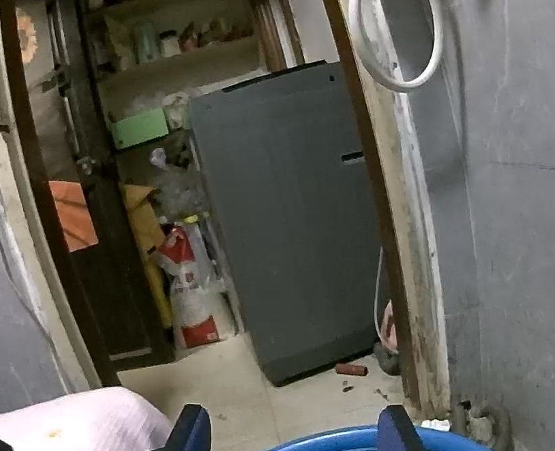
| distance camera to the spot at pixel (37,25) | 4.5 feet |
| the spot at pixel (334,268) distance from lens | 3.8 feet |
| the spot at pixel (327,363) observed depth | 4.0 feet |
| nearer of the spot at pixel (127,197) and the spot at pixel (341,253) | the spot at pixel (341,253) |
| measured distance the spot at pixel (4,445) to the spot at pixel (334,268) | 3.5 feet |
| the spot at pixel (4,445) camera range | 0.4 feet |
